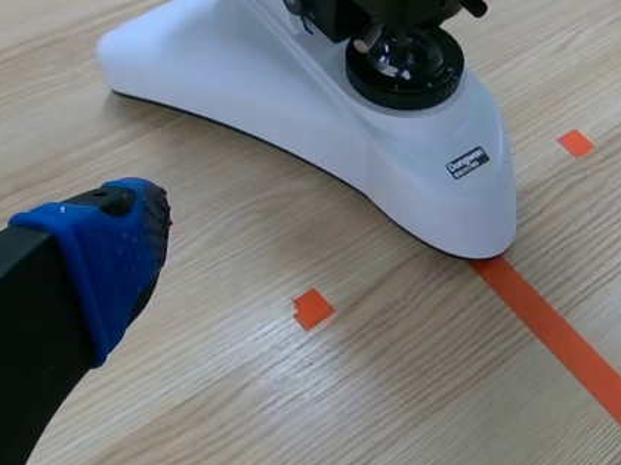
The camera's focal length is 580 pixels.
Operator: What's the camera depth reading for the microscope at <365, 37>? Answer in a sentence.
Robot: The camera is 293 millimeters from the microscope at <365, 37>.
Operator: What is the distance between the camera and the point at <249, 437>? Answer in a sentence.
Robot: I'd estimate 291 millimeters.
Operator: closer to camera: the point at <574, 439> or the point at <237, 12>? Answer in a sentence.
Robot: The closer one is the point at <574, 439>.
